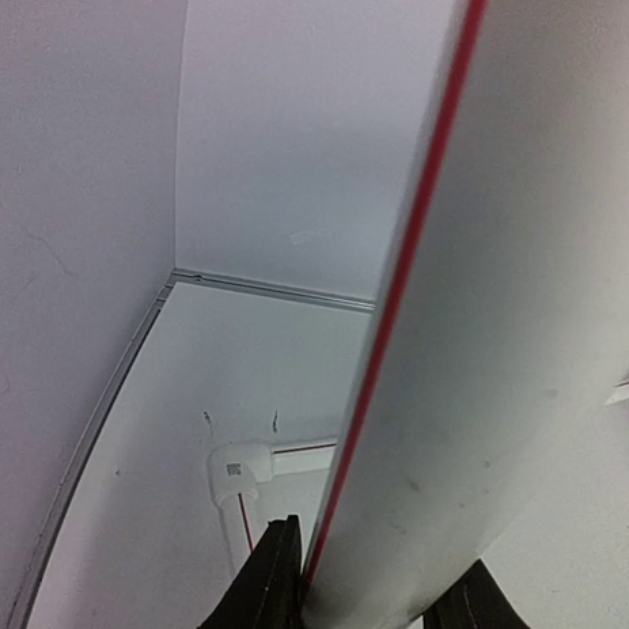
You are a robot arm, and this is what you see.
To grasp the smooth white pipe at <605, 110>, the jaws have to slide right.
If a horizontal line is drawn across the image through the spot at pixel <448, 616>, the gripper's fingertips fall above it.
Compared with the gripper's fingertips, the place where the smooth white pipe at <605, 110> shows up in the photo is higher.
